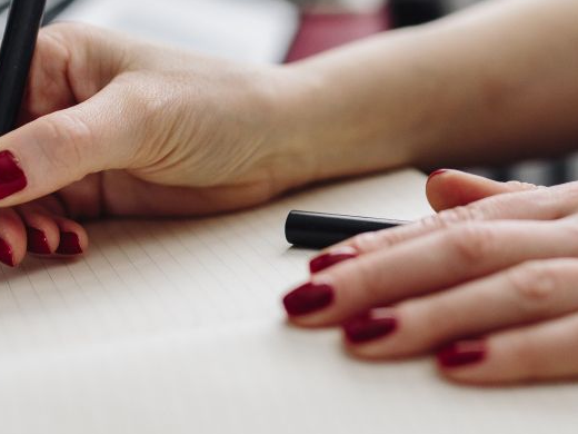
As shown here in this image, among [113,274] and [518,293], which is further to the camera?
[113,274]

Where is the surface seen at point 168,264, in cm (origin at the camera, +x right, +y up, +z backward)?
(-5, -2, -45)

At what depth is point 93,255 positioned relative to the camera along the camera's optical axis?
465 millimetres

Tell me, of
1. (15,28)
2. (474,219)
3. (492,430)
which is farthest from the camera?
(15,28)

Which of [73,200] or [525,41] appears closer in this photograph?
[73,200]

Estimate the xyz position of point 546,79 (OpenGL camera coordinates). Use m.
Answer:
(0.16, 0.08, -0.64)

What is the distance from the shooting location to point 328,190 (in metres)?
0.52

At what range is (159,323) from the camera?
38 centimetres

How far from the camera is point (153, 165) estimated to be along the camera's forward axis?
48cm

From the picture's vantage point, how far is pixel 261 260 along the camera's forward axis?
0.43m

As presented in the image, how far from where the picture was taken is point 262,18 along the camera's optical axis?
80cm

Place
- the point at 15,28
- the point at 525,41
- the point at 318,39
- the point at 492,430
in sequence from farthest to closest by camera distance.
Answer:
the point at 318,39 → the point at 525,41 → the point at 15,28 → the point at 492,430

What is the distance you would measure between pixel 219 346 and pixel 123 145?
13 cm

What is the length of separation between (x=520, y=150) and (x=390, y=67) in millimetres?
122

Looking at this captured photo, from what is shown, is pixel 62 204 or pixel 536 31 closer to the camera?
pixel 62 204

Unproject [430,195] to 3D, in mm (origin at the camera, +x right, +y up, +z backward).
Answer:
(57, 9, -433)

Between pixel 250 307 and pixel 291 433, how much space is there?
0.27ft

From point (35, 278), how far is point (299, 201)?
0.42 feet

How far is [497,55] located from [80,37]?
0.25 metres

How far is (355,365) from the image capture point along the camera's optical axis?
34 centimetres

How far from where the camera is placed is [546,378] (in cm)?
33

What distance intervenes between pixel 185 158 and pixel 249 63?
0.07 meters

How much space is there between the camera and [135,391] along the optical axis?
0.33 meters
